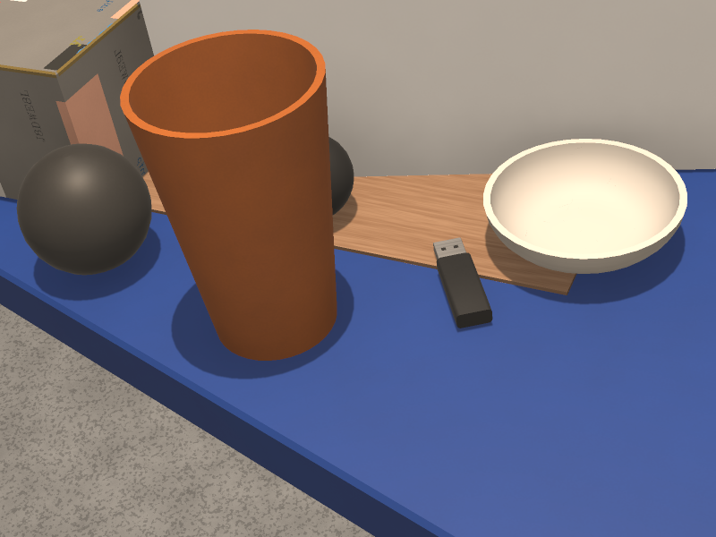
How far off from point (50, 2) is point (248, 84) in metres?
0.159

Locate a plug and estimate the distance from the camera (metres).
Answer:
[462,284], 0.435 metres

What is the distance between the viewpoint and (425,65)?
0.469 m

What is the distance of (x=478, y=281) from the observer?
43.5 centimetres

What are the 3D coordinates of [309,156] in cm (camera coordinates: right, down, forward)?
(-1.7, -3.8, 37.2)

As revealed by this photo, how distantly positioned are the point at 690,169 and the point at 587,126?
53mm

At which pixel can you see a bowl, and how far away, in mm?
(584, 205), 469 mm

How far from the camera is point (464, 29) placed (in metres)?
0.456

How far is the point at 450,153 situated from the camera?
49.7cm

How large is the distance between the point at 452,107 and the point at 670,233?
4.51 inches

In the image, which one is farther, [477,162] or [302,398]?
[477,162]

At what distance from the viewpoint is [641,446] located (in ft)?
1.225

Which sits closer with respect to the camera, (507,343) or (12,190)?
(507,343)

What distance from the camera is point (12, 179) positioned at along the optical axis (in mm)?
522

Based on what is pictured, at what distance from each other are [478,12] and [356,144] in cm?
8.7

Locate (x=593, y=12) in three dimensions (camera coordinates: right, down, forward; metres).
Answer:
(0.096, -0.104, 0.443)

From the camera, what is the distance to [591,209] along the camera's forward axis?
466 mm

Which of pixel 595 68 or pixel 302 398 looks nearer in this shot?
pixel 302 398

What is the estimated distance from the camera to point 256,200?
368mm
